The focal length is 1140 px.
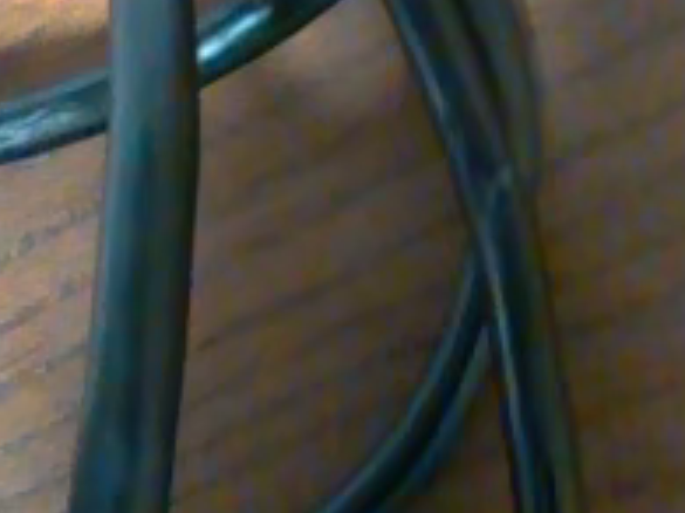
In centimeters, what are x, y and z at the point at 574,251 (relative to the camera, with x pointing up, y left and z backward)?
(0.0, -1.7, -9.1)

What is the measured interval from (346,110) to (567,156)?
17mm

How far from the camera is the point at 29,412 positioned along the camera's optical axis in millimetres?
99

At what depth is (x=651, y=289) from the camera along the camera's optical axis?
0.090 m

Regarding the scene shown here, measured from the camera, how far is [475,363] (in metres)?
0.092

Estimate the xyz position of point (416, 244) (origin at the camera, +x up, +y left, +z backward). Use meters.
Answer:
(0.001, -0.005, -0.093)

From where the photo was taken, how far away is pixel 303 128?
9.6cm

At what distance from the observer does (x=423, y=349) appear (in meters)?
0.092

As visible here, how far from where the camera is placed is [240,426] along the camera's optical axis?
95mm

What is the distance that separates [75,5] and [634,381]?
56mm

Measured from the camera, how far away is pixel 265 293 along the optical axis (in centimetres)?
9.5

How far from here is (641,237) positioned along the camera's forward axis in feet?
0.296

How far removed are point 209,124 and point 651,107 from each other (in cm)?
3.4

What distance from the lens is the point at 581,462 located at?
8.9 cm

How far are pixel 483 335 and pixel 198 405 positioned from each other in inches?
0.93

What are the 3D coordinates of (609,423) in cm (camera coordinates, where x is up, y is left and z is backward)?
(-1.2, -1.9, -8.9)
